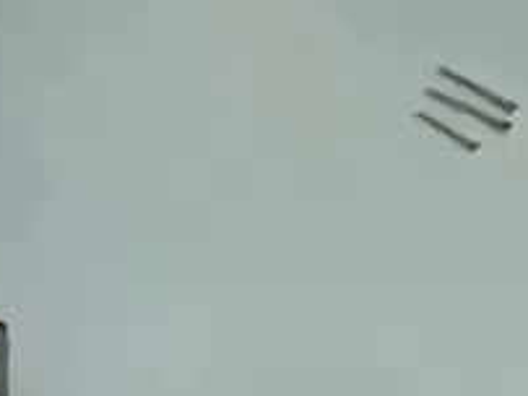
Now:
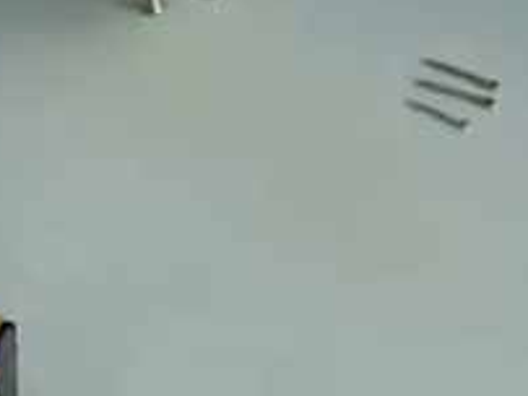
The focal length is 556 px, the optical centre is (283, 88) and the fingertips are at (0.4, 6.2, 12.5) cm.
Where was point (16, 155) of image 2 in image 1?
[2, 116]
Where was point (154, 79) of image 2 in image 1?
[160, 50]
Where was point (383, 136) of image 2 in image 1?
[393, 146]
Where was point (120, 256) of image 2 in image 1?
[101, 243]
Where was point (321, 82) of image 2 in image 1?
[331, 77]
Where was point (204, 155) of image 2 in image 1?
[199, 142]
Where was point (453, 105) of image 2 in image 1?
[467, 124]
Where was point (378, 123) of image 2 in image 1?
[389, 131]
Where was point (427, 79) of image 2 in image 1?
[442, 91]
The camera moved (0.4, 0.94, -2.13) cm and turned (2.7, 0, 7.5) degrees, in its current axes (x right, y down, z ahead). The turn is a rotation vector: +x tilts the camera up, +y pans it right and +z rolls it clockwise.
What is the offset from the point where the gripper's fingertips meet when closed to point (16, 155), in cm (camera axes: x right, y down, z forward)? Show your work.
In image 1: (2, 116)
Lens distortion: large, but it mostly cancels out here
With the camera's turn undone = (2, 116) rotated by (-2.7, 0, -7.5) degrees = (8, 179)
Disparity in y = 179 - 155 = 24 px
Pixels from centre = 179 - 88 = 91 px
Depth = (focal length * move down - pixels from centre * move ahead) / disparity = (556 * 0.94 - 91 * (-2.13)) / 24 = (522.64 - (-193.83)) / 24 = 716.47 / 24 = 29.9 cm
Right of the camera ≈ -15.7 cm
Down from the camera ≈ 3.9 cm
Offset = (right, down, depth) - fingertips = (-15.7, 3.9, 29.9) - (0.4, 6.2, 12.5) = (-16.1, -2.3, 17.4) cm
Is that point where the fingertips would close? no
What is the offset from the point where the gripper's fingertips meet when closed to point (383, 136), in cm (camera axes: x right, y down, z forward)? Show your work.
In image 1: (393, 146)
Lens distortion: small
With the camera's turn undone = (393, 146) rotated by (-2.7, 0, -7.5) degrees = (402, 158)
Disparity in y = 158 - 136 = 22 px
Pixels from centre = 158 - 88 = 70 px
Depth = (focal length * move down - pixels from centre * move ahead) / disparity = (556 * 0.94 - 70 * (-2.13)) / 22 = (522.64 - (-149.1)) / 22 = 671.74 / 22 = 30.5 cm
Right of the camera = (x - centre x) * depth / focal length = (383 - 283) * 30.5 / 556 = 5.5 cm
Down from the camera = (y - centre y) * depth / focal length = (136 - 88) * 30.5 / 556 = 2.6 cm
Offset = (right, down, depth) - fingertips = (5.5, 2.6, 30.5) - (0.4, 6.2, 12.5) = (5.1, -3.6, 18.0) cm
Is that point where the fingertips would close? no
